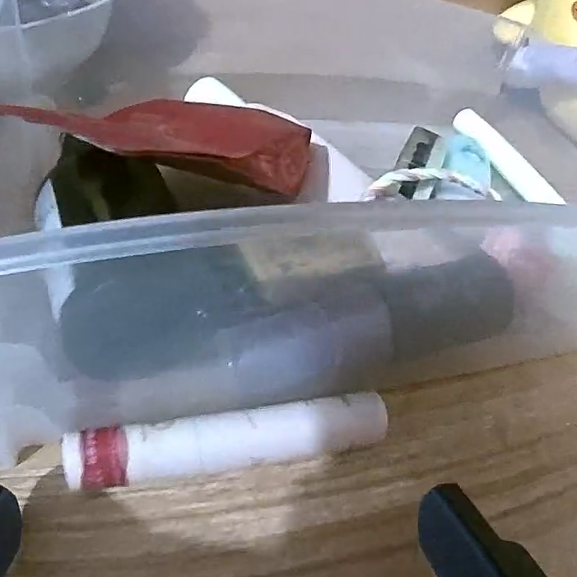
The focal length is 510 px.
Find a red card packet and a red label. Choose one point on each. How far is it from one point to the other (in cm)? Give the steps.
Red card packet: pixel (236, 145), depth ≈ 12.8 cm
Red label: pixel (104, 449), depth ≈ 11.6 cm
Difference in the image plane ≈ 8.4 cm
Depth difference = 12.8 − 11.6 = 1.2 cm
Straight-line distance = √(difference in the image plane² + depth difference²) = √(8.4² + 1.2²) = 8.5 cm
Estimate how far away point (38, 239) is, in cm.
6.9
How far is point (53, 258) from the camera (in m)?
0.069
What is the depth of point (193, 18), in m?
0.176
